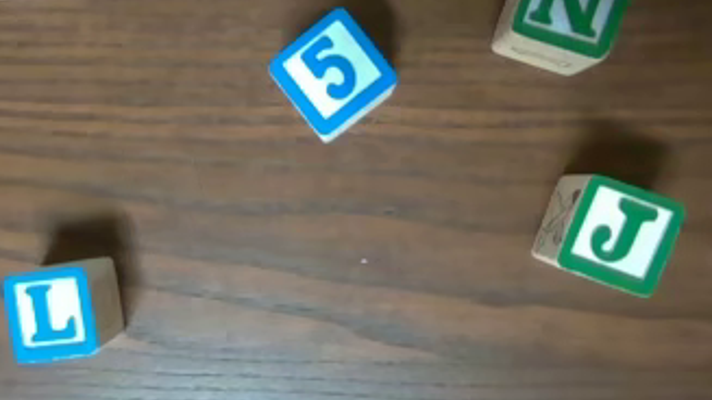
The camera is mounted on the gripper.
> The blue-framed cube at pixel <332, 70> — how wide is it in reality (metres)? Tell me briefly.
roughly 0.03 m
